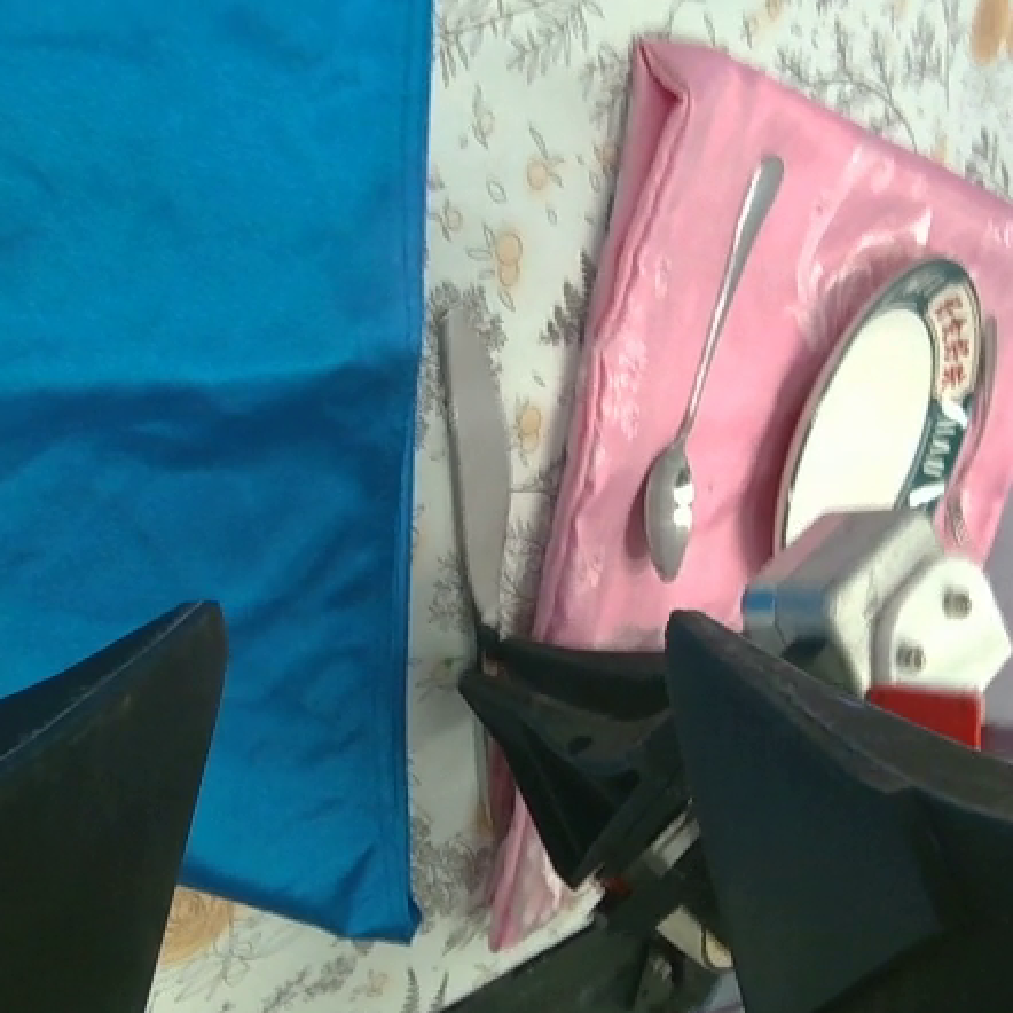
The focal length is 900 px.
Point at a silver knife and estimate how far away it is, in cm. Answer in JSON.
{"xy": [470, 386], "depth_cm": 28.5}
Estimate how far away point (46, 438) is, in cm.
20.2
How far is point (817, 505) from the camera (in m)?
0.456
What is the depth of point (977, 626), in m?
0.183
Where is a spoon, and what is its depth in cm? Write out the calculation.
Position in the image: (668, 482)
Endpoints: (653, 566), (754, 173)
Span in pixels = √((754 - 653)² + (566 - 173)²) = 406 px
Physical span ≈ 15.5 cm
Depth = focal length × physical span / span in pixels = 900 × 15.5 / 406 = 34.4 cm
